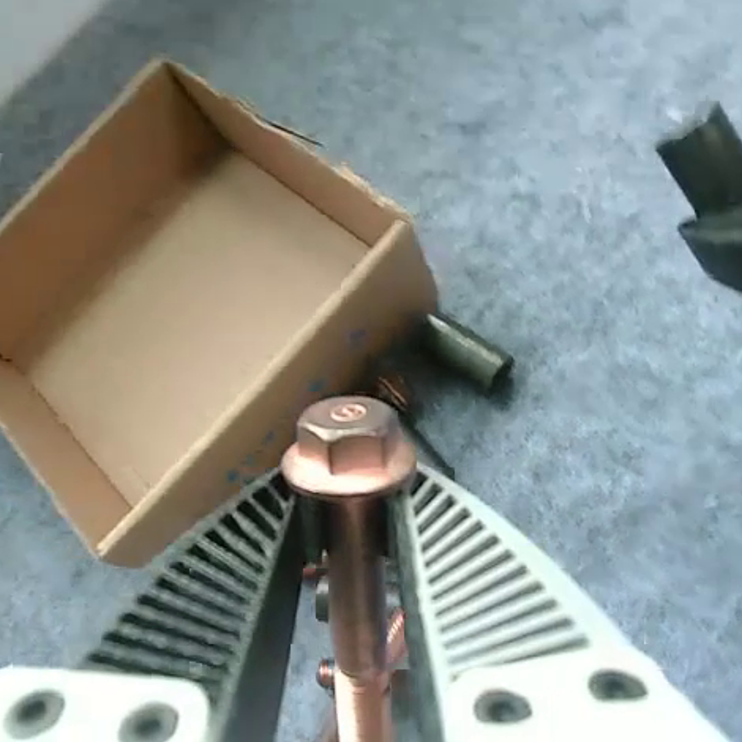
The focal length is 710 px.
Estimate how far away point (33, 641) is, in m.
0.29
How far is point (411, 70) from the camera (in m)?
0.34
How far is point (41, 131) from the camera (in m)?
0.40
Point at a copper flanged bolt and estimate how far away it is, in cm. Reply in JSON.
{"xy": [351, 460], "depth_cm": 11.7}
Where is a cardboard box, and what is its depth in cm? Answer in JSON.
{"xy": [193, 280], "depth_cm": 33.0}
